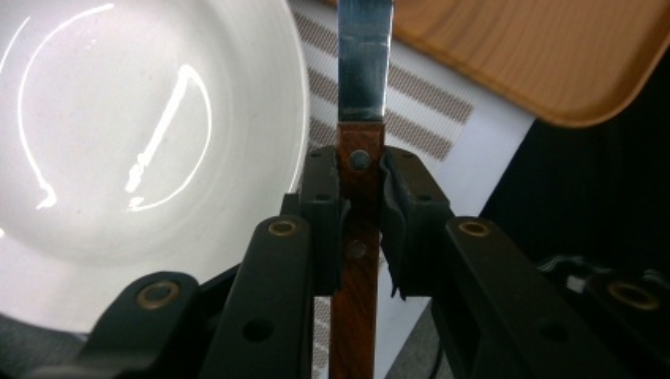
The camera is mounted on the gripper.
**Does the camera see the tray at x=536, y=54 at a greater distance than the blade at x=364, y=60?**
yes

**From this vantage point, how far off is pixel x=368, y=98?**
approximately 9.6 cm

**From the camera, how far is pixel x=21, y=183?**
approximately 18.3 cm

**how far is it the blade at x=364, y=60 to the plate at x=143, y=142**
approximately 14.8 cm

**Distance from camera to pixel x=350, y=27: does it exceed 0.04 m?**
yes

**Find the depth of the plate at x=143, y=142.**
approximately 18.7 cm

